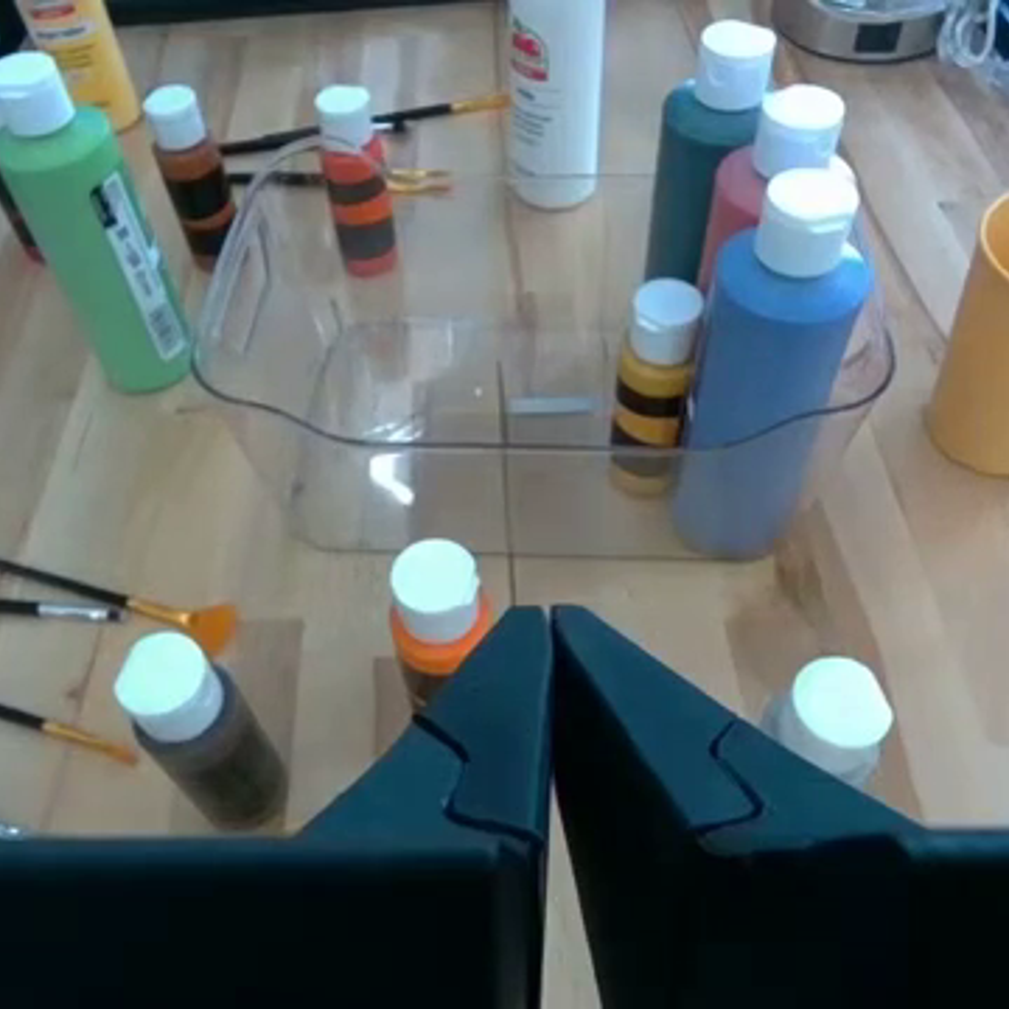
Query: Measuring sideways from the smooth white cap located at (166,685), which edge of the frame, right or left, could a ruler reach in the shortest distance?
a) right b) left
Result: b
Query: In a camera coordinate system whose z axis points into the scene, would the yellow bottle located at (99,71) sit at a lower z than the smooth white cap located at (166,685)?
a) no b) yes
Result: a
